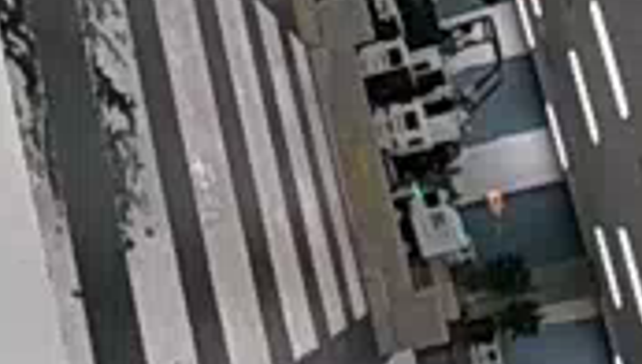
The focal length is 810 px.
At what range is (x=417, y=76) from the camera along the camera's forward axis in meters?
9.853

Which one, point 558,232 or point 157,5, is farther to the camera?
point 558,232

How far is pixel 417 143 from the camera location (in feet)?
31.208

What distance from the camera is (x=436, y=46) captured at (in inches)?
413.36

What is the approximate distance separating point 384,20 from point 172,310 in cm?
700.7

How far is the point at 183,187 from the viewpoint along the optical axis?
314.7 cm

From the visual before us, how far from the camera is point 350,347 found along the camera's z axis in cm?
549.6

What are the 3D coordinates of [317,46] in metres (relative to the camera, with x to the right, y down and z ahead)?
(-0.049, -1.147, 6.833)

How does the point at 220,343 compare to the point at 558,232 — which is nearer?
the point at 220,343

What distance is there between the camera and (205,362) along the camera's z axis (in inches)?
115.02

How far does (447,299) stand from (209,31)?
16.791ft

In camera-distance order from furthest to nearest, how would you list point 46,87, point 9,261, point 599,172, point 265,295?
point 599,172 → point 265,295 → point 46,87 → point 9,261

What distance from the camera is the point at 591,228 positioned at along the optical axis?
517.31 inches

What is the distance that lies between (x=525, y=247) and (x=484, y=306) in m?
1.254

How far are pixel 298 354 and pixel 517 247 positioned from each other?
10.756m

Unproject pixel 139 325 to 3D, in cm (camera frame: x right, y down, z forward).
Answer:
(-56.9, 44.4, 247.1)

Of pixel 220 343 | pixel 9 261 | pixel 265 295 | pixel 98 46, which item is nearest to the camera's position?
pixel 9 261

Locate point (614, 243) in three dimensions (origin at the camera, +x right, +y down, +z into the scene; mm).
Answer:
(3941, 828, 11356)

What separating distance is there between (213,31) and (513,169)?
35.966ft

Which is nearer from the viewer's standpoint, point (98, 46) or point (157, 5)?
point (98, 46)

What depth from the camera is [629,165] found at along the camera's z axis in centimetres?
901.6

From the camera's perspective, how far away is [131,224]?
260.1 centimetres

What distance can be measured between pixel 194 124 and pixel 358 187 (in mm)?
3875
